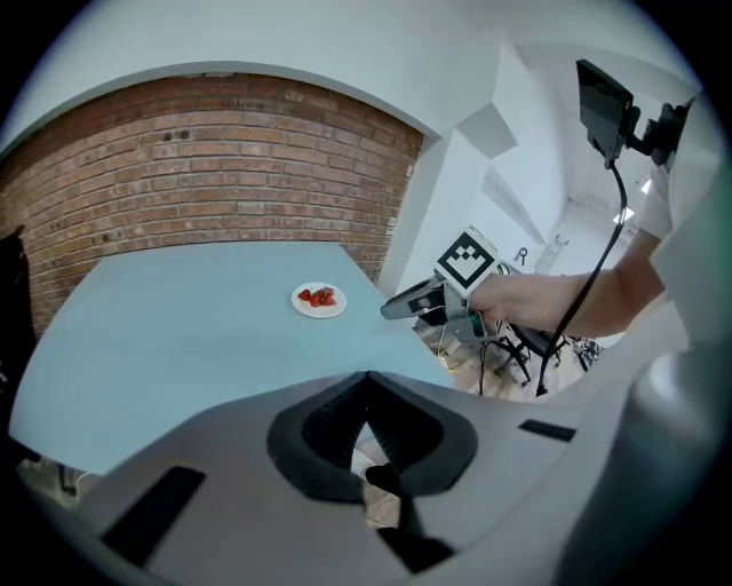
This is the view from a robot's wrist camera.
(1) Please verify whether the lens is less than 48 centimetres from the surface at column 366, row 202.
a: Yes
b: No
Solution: b
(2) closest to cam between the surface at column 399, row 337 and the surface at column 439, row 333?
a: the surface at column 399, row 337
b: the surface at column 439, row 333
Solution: a
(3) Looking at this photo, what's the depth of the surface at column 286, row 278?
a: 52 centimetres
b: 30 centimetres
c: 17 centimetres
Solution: a
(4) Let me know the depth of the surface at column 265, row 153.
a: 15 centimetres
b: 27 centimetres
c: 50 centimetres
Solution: c
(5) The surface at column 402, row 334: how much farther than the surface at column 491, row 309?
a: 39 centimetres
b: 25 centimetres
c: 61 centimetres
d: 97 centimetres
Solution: b
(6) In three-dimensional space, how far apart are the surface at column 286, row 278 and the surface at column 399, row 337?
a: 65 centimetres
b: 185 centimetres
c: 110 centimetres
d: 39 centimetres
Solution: d
